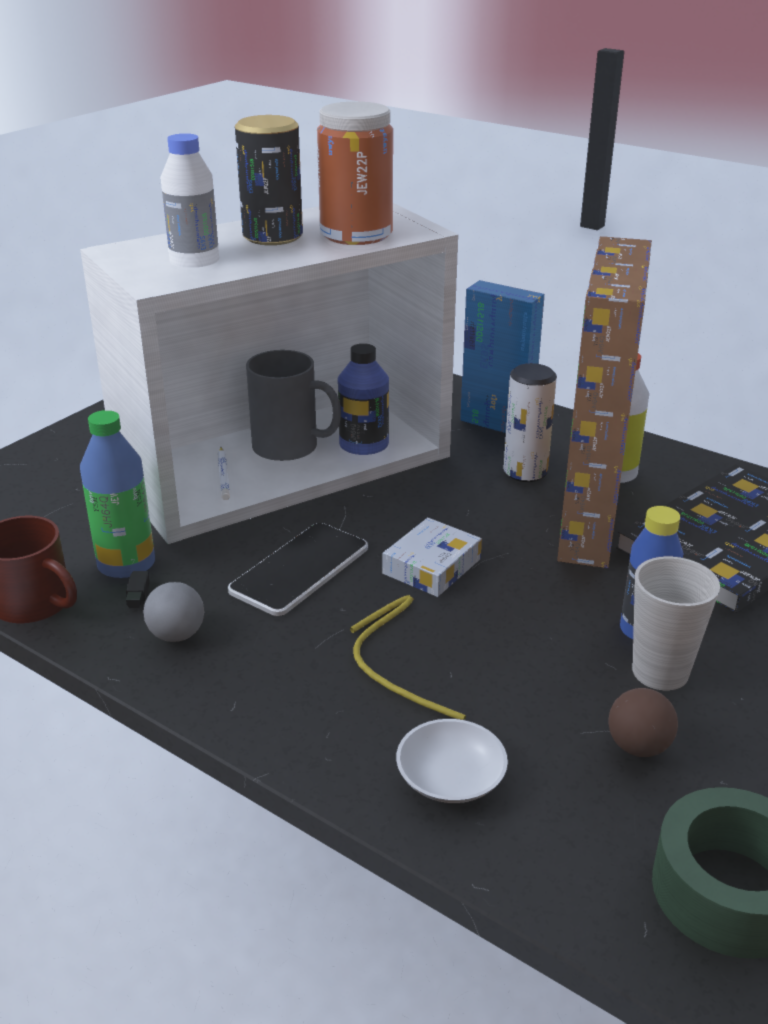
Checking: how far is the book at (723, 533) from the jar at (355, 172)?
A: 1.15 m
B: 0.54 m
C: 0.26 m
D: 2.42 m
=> B
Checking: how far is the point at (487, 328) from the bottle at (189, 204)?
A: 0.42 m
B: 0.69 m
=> A
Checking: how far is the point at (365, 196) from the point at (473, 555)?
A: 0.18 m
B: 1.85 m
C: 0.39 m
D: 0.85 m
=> C
